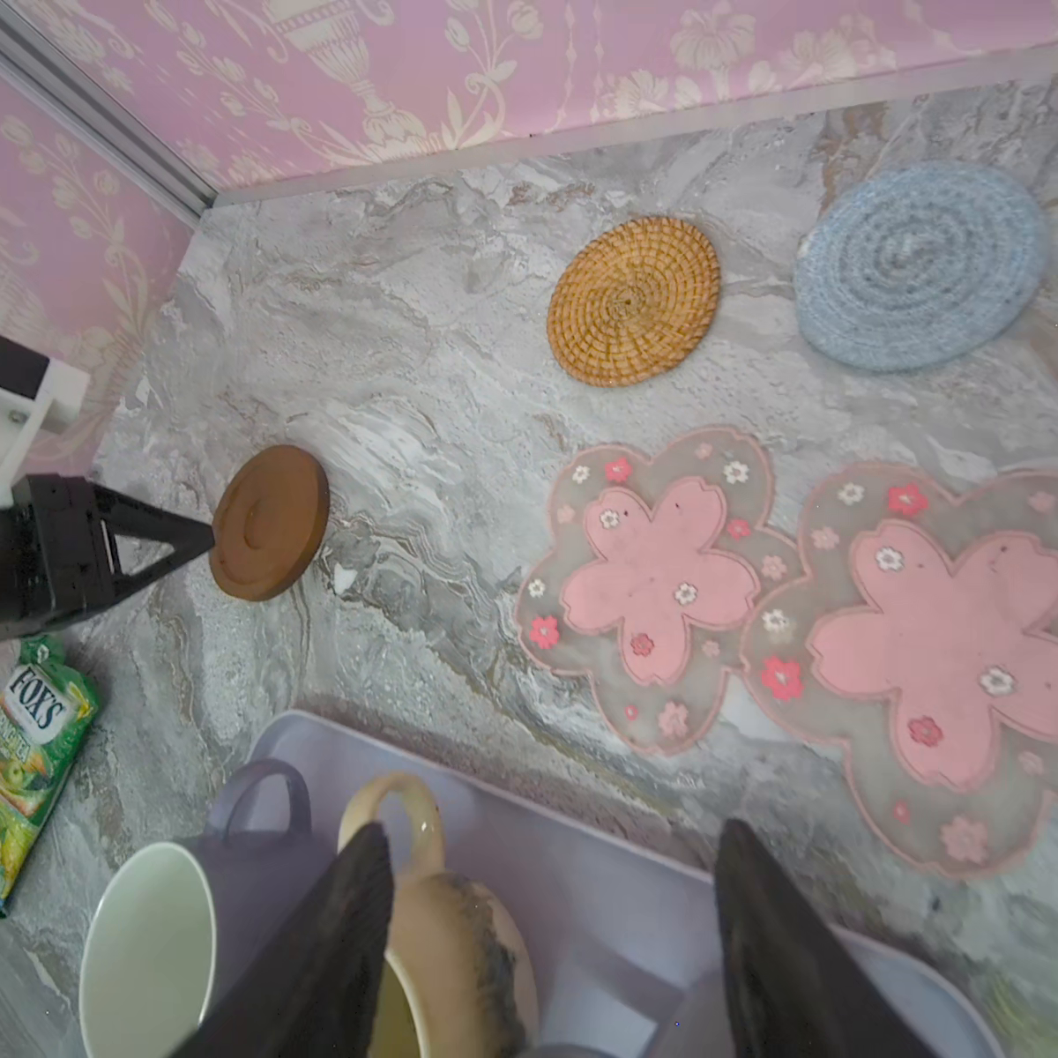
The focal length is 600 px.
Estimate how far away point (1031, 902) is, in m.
0.209
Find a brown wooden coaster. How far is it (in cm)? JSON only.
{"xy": [275, 504], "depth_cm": 43.7}
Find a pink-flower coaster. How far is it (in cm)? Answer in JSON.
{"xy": [645, 589], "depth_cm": 30.2}
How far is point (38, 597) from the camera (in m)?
0.296
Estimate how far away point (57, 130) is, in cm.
58.7
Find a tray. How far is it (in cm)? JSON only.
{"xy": [610, 909], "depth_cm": 26.4}
